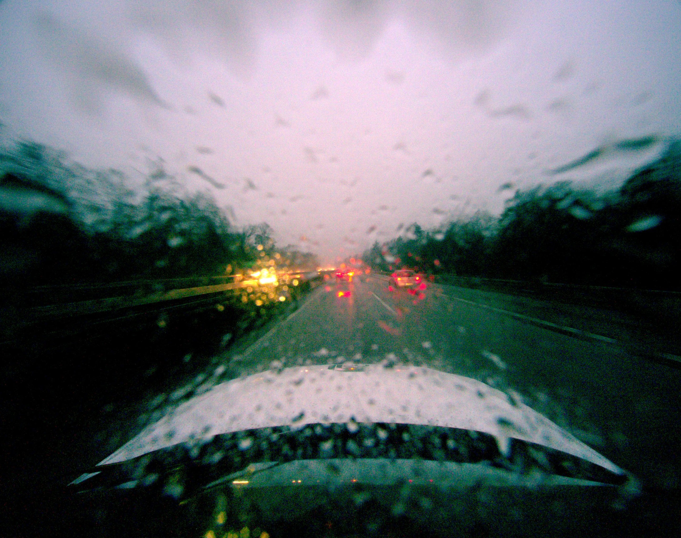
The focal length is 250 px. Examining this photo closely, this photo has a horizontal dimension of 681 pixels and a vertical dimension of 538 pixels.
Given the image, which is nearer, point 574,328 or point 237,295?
point 574,328

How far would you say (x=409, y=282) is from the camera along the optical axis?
52.9ft

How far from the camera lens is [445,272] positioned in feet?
78.3

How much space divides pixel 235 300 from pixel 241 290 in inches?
69.2

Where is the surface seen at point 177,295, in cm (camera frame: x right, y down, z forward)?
(-394, 65, 599)

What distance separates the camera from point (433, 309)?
948 cm

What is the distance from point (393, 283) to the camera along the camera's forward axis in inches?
642

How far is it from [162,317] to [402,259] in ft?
44.2

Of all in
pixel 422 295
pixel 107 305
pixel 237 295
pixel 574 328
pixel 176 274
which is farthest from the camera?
pixel 176 274

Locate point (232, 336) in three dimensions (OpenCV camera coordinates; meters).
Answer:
(-2.69, 1.63, 6.09)

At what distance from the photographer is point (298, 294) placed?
13.5 m

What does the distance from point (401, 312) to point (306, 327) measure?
10.6 meters

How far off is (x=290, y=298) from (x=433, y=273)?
30.2 feet

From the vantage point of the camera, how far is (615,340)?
514cm

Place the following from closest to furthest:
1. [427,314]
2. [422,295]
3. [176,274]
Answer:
[427,314] → [422,295] → [176,274]

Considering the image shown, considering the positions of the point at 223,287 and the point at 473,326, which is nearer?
the point at 473,326

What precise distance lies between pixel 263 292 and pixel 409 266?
924cm

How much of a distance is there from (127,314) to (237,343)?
80.2 inches

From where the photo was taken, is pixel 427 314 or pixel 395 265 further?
pixel 395 265

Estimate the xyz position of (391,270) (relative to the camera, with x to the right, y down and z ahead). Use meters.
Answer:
(2.98, 0.17, 16.40)

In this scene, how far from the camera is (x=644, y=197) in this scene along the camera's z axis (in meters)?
28.1

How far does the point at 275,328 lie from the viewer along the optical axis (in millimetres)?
6712

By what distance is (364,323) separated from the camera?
702 centimetres
